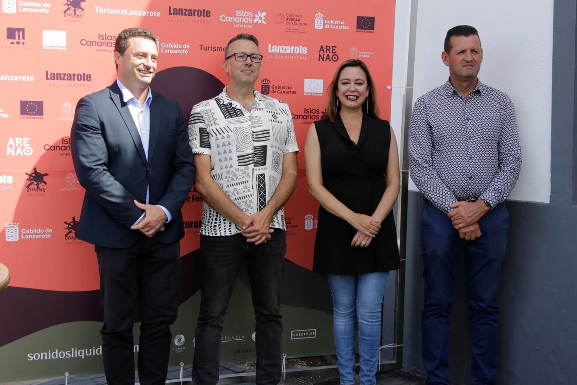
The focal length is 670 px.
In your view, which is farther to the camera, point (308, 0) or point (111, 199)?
point (308, 0)

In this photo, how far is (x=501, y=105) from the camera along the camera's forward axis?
3602 mm

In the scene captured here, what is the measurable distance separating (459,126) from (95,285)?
87.0 inches

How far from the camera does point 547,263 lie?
3.60 m

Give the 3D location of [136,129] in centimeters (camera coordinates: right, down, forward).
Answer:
(-76, -32, 335)

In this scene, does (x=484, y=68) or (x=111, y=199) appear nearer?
(x=111, y=199)

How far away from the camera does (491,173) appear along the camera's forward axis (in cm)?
357

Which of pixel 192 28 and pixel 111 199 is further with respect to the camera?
pixel 192 28

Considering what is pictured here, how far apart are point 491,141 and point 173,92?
5.91 ft

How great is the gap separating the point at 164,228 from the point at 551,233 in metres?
2.06

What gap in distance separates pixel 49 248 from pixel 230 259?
1031 millimetres

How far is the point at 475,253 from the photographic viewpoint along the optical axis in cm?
363

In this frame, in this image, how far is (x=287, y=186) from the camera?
364 cm

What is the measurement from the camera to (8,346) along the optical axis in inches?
145

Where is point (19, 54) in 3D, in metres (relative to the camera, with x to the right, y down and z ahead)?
(-1.42, -0.73, 3.57)

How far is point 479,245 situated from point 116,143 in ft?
6.47

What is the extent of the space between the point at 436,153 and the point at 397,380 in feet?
4.99

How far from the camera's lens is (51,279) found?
374 centimetres

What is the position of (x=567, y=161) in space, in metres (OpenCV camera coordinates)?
(1.48, -0.16, 3.50)

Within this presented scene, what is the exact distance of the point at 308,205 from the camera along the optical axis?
417 cm

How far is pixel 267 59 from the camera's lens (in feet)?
13.2
